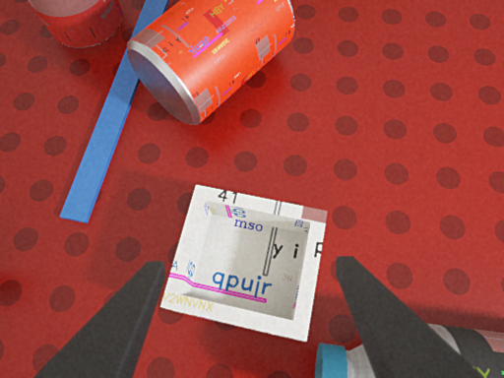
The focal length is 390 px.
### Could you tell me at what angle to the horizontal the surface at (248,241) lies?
0°.

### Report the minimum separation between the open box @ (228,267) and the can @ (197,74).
5.3 cm.

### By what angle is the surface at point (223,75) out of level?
69°.

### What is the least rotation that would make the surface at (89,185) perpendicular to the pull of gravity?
0°.

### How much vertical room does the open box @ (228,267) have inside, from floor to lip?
3.0 cm.

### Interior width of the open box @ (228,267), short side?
6.0 cm.

